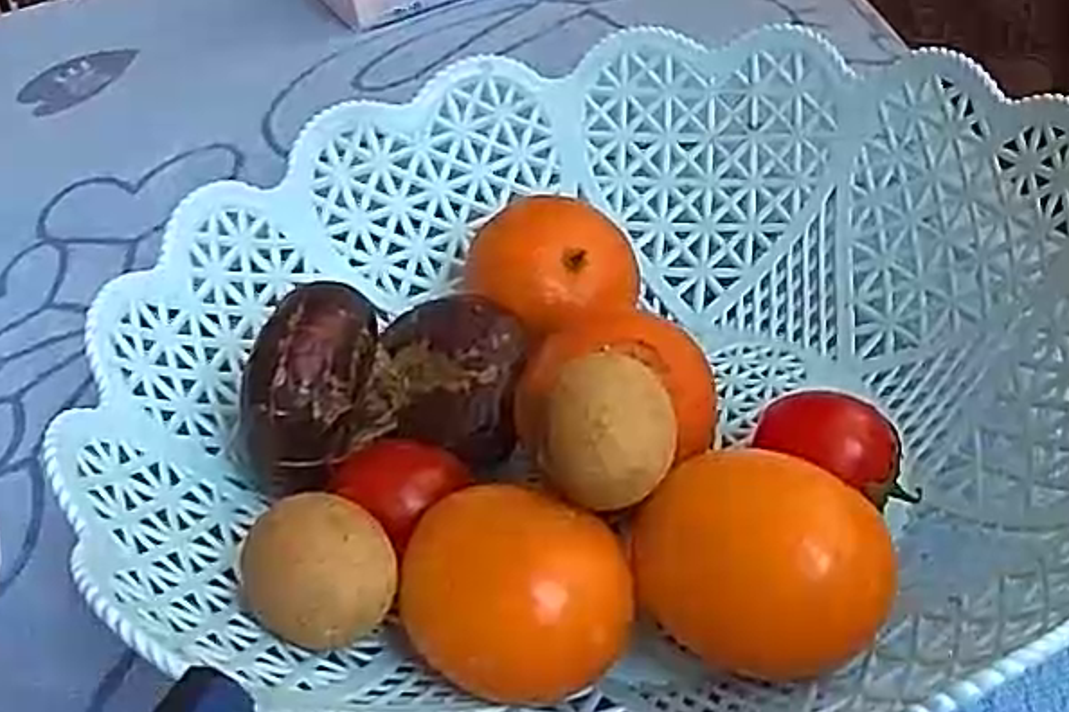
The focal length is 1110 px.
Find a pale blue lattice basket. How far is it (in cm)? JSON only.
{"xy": [918, 241], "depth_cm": 25.6}
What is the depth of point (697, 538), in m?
0.17
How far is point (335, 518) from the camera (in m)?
0.17
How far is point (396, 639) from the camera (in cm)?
18.8
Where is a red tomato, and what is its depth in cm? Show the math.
Pixel: (828, 428)
Edges: (771, 404), (898, 464)
Size in pixels = sqrt((898 - 771)**2 + (464 - 404)**2) = 140 px
True size ~ 2.6 cm
Distance from the camera = focal length * true size / size in pixels = 1110 * 2.6 / 140 = 20.6 cm
